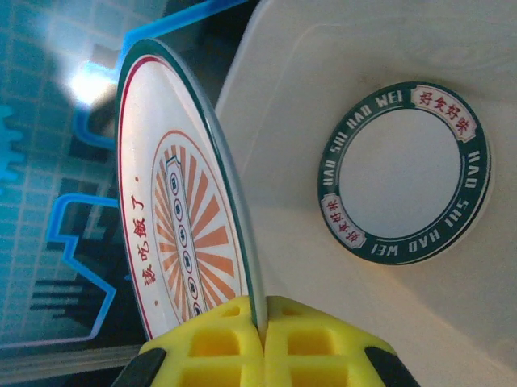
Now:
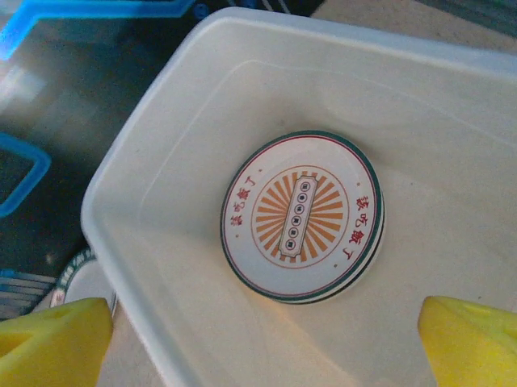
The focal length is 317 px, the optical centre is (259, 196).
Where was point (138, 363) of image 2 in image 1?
hidden
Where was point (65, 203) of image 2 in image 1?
hidden
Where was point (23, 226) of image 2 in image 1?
hidden
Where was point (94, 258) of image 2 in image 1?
hidden
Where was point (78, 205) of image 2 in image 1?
hidden
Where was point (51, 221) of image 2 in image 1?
hidden
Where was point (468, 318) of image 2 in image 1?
on the gripper
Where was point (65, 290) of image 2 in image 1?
hidden
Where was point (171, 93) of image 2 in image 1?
[246, 80]
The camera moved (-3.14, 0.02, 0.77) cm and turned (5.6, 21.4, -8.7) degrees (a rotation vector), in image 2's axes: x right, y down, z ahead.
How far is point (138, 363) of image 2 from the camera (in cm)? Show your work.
Same point in image 1: hidden, so can't triangulate
Estimated depth ≈ 42.0 cm
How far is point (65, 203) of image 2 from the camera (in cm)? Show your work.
Same point in image 1: hidden, so can't triangulate
Estimated depth ≈ 48.9 cm
